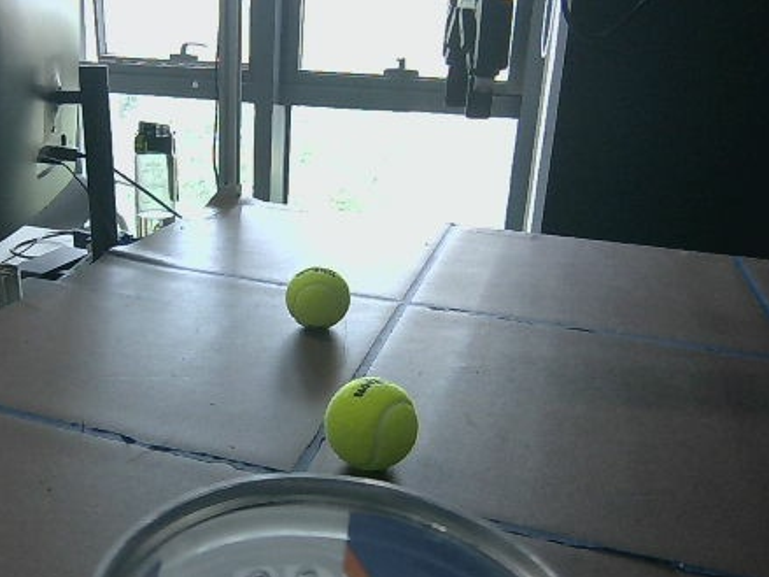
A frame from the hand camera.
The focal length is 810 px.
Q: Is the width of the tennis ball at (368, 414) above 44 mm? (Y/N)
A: Y
